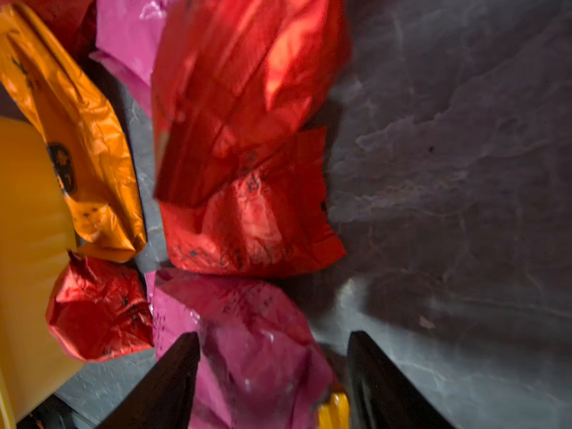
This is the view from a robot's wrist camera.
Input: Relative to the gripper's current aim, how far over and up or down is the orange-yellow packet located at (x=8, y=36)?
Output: 12.2cm to the left / 10.6cm up.
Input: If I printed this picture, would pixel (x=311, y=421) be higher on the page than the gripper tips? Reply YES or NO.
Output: NO.
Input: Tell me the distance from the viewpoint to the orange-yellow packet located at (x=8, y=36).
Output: 11.1cm.
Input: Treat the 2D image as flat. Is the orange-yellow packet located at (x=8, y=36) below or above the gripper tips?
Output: Above.
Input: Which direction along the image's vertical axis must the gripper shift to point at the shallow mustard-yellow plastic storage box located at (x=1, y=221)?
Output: Up.
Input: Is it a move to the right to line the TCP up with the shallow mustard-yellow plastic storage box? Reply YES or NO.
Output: NO.
